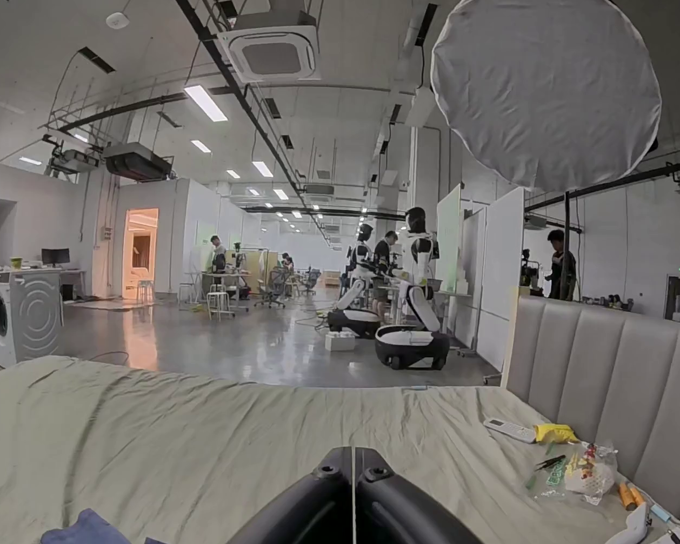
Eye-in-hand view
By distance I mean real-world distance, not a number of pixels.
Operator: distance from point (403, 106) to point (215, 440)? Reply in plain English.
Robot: About 271.0 in, straight-line.
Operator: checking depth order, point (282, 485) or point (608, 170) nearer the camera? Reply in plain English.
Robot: The closer one is point (282, 485).
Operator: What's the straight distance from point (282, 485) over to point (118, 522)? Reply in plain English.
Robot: Looks like 11.6 in.
